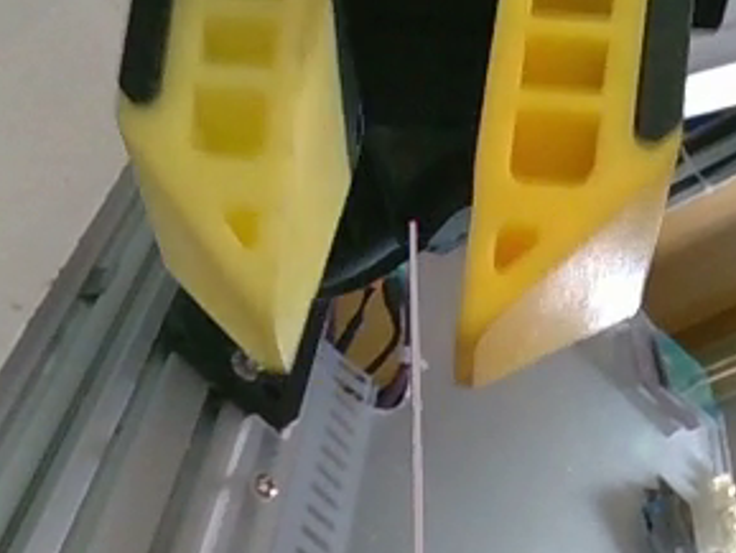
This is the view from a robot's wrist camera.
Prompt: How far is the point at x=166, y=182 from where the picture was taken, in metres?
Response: roughly 0.128 meters

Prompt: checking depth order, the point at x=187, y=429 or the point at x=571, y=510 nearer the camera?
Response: the point at x=187, y=429

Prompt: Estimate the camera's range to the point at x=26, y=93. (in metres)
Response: roughly 0.390 meters

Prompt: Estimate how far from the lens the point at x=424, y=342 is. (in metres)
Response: roughly 0.557 meters

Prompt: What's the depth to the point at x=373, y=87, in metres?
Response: roughly 0.188 meters

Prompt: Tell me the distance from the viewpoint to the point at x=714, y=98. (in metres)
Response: roughly 0.395 meters

